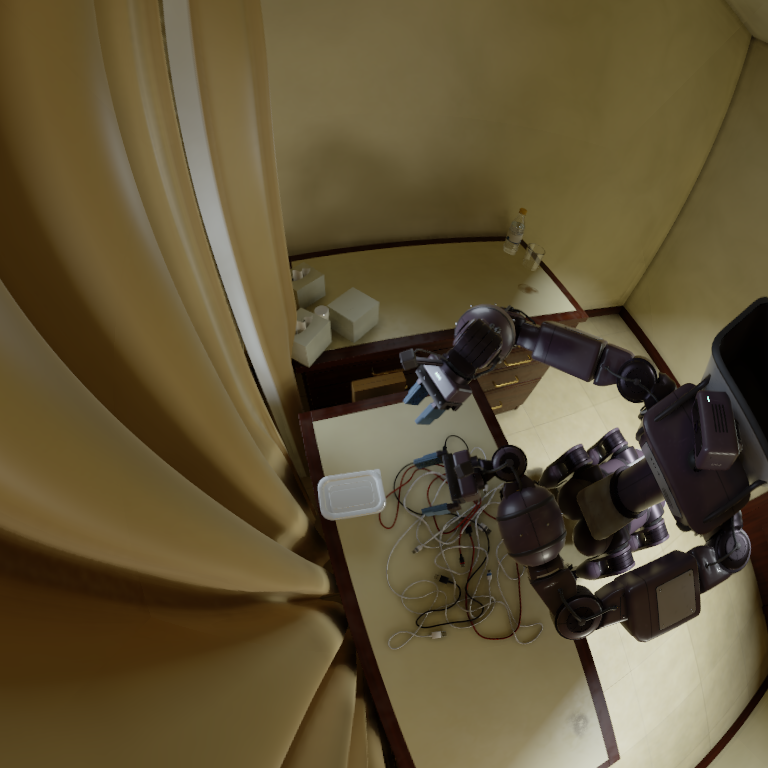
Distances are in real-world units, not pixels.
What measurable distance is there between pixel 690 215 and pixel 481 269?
183.7 centimetres

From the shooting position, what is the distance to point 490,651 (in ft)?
1.84

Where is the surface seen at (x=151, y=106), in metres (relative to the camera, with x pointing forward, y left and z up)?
(0.188, 0.210, 0.251)

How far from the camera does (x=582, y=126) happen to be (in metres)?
1.02

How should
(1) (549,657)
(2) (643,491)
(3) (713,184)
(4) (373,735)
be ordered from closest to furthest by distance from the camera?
(4) (373,735) < (1) (549,657) < (2) (643,491) < (3) (713,184)

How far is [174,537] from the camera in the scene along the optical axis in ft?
0.34

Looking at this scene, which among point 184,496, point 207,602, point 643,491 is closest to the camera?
point 184,496

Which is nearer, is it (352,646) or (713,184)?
(352,646)

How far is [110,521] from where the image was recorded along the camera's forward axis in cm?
7.1

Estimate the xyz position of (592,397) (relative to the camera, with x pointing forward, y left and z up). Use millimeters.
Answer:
(1894, -1311, -85)

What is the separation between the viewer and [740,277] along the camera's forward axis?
1.24 metres

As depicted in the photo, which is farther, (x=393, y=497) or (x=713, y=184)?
(x=713, y=184)

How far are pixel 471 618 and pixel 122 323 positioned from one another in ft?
2.56

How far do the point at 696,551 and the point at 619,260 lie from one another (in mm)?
2074

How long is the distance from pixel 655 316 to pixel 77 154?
2978mm

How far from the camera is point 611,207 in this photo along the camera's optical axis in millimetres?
1446

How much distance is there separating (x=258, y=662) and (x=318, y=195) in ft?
4.21

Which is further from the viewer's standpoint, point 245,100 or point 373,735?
point 373,735

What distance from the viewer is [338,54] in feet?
2.26

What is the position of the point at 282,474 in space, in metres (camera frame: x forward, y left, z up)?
(0.800, 0.249, -0.222)

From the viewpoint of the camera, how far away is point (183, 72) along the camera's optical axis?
0.26 m

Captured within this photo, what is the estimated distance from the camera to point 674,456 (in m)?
0.53

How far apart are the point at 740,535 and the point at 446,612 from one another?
66.6cm
